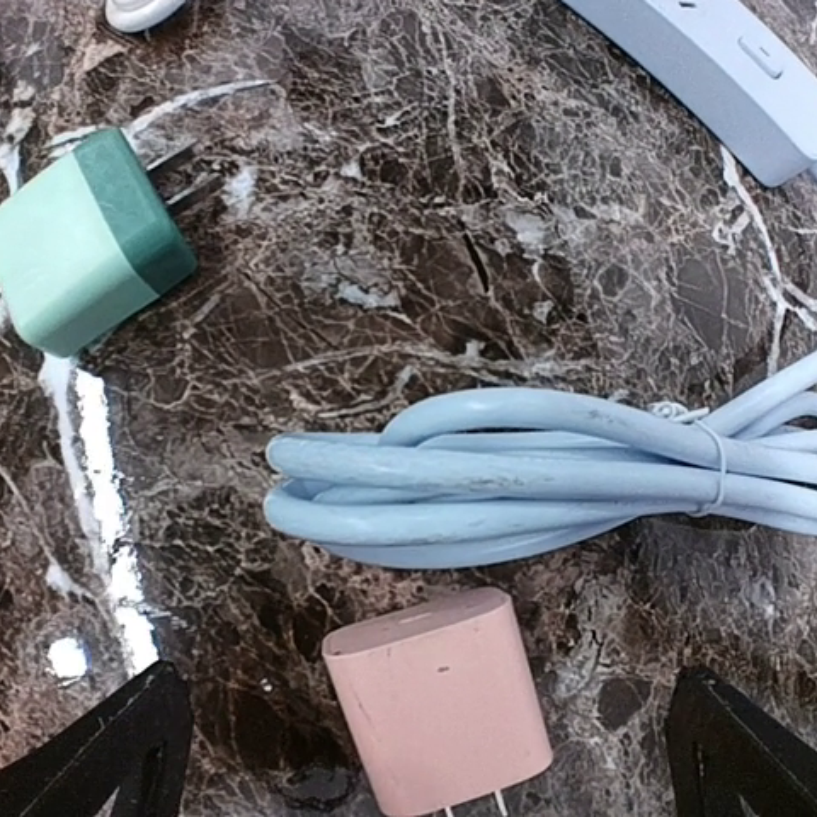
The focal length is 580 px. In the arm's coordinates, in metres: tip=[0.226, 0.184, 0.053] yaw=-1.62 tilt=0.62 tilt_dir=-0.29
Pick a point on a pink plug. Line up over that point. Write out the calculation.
Pink plug: at (436, 700)
Going straight down, the gripper lands at: (419, 679)
Gap right in the picture ≈ 0.003 m
Gap up in the picture ≈ -0.005 m
Picture right, in the arm's axes = (cos(yaw), sin(yaw)) = (cos(-1.62), sin(-1.62)) = (-0.049, -0.999)
Picture up, in the arm's axes = (-sin(yaw), cos(yaw)) = (0.999, -0.049)
Move = gap right * picture right + gap up * picture up = 0.003 * (-0.049, -0.999) + (-0.005) * (0.999, -0.049) = (-0.005, -0.003) m
Goal = tip + move = (0.226, 0.184) + (-0.005, -0.003) = (0.221, 0.181) m
Length of the move = sqrt((-0.005)^2 + (-0.003)^2) = 0.006 m
Lined up to begin with (within 0.02 m)? 0.006 < 0.02, so yes
